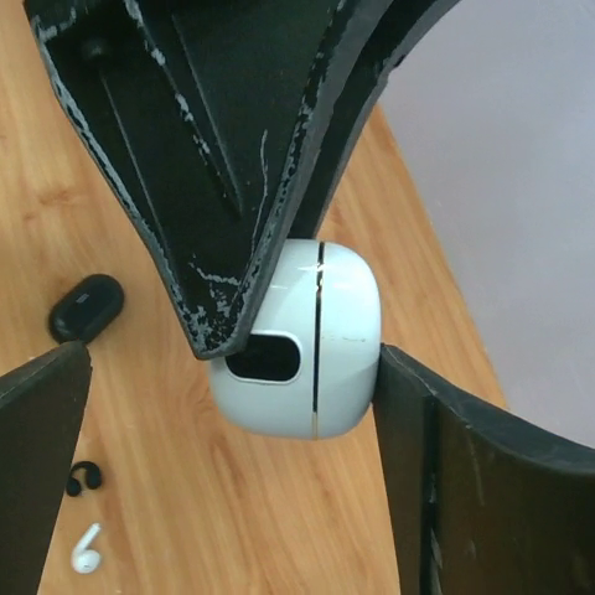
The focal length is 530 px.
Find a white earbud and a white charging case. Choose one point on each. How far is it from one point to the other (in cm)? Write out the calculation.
White earbud: pixel (84, 558), depth ≈ 35.3 cm
White charging case: pixel (293, 384), depth ≈ 13.0 cm
Gap across the image ≈ 19.4 cm
Depth gap = 35.3 - 13.0 = 22.3 cm
Distance = √(gap across the image² + depth gap²) = √(19.4² + 22.3²) = 29.6 cm
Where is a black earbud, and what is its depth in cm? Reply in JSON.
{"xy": [92, 477], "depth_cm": 37.1}
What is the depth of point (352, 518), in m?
0.46
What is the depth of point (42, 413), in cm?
11.8
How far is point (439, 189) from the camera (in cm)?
61.9
